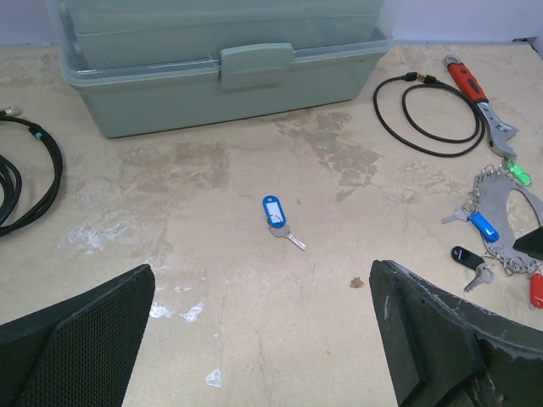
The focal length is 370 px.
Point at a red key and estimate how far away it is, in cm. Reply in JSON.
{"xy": [537, 281], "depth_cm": 47.2}
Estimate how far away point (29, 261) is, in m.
0.39
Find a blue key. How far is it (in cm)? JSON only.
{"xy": [270, 203], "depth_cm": 47.4}
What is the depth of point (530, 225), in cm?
52.9
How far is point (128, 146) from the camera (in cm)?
49.0
